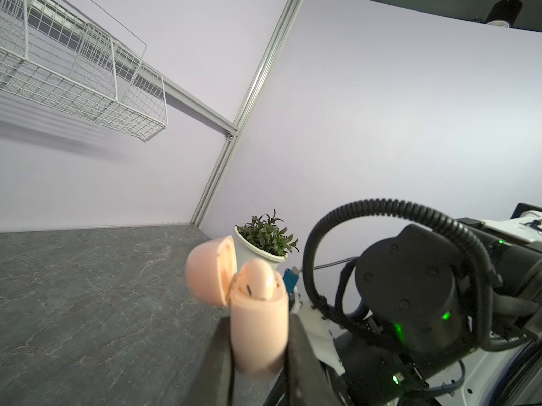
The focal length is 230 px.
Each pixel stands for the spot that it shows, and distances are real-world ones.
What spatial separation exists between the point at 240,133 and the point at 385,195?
21.55 inches

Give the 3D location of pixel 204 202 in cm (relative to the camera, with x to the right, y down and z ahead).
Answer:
(-27.7, -0.2, 91.8)

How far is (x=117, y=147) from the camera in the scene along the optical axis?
0.539 meters

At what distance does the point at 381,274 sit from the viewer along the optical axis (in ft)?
0.542

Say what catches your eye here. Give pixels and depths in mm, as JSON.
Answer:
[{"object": "pale pink charging case", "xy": [258, 330], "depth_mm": 72}]

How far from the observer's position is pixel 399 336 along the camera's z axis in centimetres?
16.6

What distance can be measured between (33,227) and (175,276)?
31.2cm

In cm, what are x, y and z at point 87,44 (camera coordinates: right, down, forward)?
(-33.0, -26.7, 38.1)

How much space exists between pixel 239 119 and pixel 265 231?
1.561 feet

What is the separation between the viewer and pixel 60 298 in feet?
1.121

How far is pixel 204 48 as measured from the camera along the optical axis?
24.02 inches

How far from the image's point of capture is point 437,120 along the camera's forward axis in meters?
0.687

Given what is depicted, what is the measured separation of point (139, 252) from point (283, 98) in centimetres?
67.5

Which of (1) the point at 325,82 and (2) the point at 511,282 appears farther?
(1) the point at 325,82

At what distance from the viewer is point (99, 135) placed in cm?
49.3

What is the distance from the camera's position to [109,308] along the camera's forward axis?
1.230 ft

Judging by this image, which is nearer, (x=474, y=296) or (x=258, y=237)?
(x=474, y=296)

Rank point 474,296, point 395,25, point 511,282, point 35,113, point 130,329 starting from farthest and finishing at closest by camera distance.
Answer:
1. point 395,25
2. point 35,113
3. point 130,329
4. point 511,282
5. point 474,296
